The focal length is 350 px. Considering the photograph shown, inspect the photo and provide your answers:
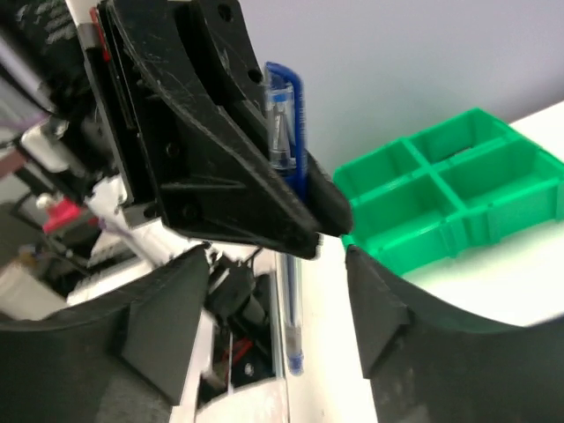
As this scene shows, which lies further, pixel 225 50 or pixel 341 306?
pixel 341 306

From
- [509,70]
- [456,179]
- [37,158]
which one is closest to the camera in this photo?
[37,158]

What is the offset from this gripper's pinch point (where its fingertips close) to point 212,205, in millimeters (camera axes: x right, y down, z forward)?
(-28, -20, 1)

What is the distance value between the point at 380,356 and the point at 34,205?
6.908 ft

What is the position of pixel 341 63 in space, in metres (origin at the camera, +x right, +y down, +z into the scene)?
(0.093, -0.262, 0.618)

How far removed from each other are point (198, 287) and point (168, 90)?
0.076 metres

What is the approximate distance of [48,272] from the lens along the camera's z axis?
2.261 m

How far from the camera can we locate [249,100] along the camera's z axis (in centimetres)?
14.7

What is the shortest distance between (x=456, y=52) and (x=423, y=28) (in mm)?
83

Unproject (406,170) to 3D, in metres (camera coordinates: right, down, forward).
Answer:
(0.214, -0.070, 0.630)

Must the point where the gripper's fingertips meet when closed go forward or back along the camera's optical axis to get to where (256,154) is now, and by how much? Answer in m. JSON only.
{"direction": "back", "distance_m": 0.023}

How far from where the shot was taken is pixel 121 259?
0.944 meters

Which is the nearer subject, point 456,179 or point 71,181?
point 71,181

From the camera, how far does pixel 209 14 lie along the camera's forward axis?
0.151 m

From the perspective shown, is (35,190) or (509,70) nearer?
(509,70)

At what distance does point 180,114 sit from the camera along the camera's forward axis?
0.130m

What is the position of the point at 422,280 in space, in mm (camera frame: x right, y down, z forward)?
(192, 104, 498)

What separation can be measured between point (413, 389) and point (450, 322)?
0.015 meters

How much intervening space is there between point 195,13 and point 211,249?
0.380 metres

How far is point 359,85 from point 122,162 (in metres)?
0.570

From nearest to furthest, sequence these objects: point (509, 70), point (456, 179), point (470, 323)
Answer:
point (470, 323), point (456, 179), point (509, 70)

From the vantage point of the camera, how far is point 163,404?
0.098 m

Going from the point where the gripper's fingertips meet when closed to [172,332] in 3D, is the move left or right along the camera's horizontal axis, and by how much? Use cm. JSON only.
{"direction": "left", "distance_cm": 3.0}

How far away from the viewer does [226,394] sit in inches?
19.37

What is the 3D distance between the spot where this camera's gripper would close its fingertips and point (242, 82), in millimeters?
76

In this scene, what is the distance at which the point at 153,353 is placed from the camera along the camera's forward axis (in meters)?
0.091

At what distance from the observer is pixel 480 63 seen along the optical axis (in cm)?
64.1
